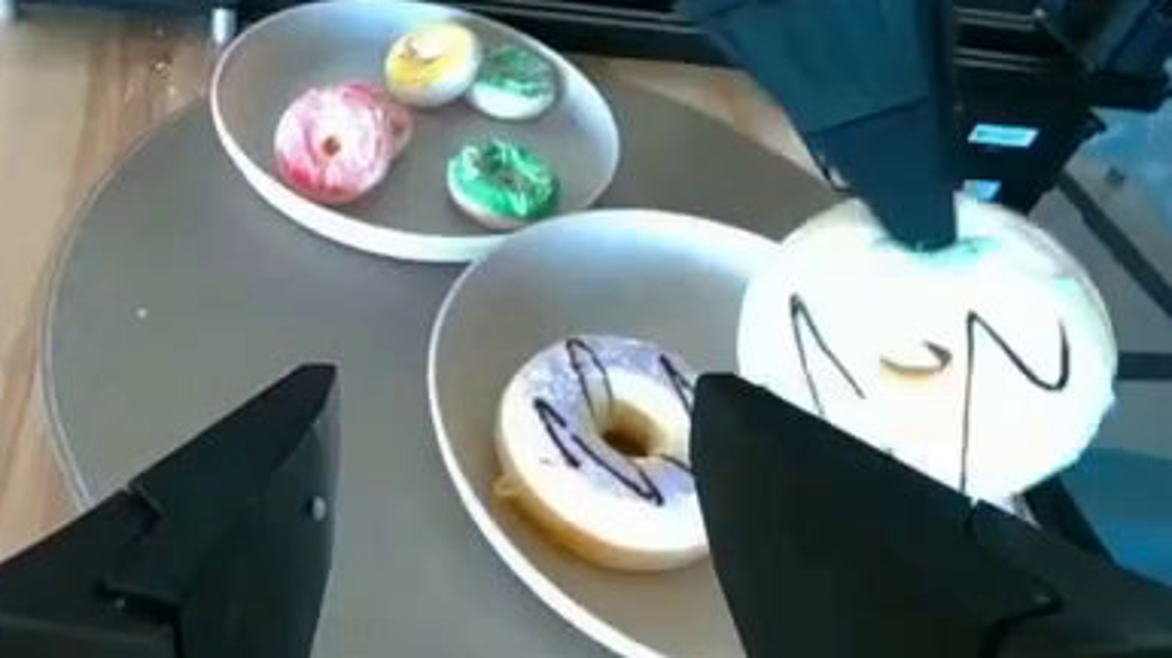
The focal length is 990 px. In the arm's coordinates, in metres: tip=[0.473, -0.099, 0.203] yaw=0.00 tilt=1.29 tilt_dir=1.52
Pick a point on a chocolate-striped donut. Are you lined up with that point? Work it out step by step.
Chocolate-striped donut: pixel (601, 449)
Spot straight below the gripper: below the image
Gap right in the image ~ 0.063 m
Gap up in the image ~ 0.139 m
Image right, in the arm's axes = (cos(yaw), sin(yaw)) = (cos(0.00), sin(0.00)) = (1.000, 0.000)
Image up, in the arm's axes = (-sin(yaw), cos(yaw)) = (0.000, 1.000)
Move = gap right * image right + gap up * image up = 0.063 * (1.000, 0.000) + 0.139 * (0.000, 1.000) = (0.063, 0.139) m
New position = tip + move = (0.473, -0.099) + (0.063, 0.139) = (0.536, 0.040) m
Distance to move = sqrt(0.063**2 + 0.139**2) = 0.153 m
Lined up (within 0.02 m)? 0.153 >= 0.02, so no
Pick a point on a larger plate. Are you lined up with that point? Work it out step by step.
Larger plate: pixel (473, 351)
Spot straight below the gripper: below the image
Gap right in the image ~ 0.024 m
Gap up in the image ~ 0.185 m
Image right, in the arm's axes = (cos(yaw), sin(yaw)) = (cos(0.00), sin(0.00)) = (1.000, 0.000)
Image up, in the arm's axes = (-sin(yaw), cos(yaw)) = (0.000, 1.000)
Move = gap right * image right + gap up * image up = 0.024 * (1.000, 0.000) + 0.185 * (0.000, 1.000) = (0.024, 0.185) m
New position = tip + move = (0.473, -0.099) + (0.024, 0.185) = (0.497, 0.086) m
Distance to move = sqrt(0.024**2 + 0.185**2) = 0.187 m
Lined up (within 0.02 m)? 0.187 >= 0.02, so no
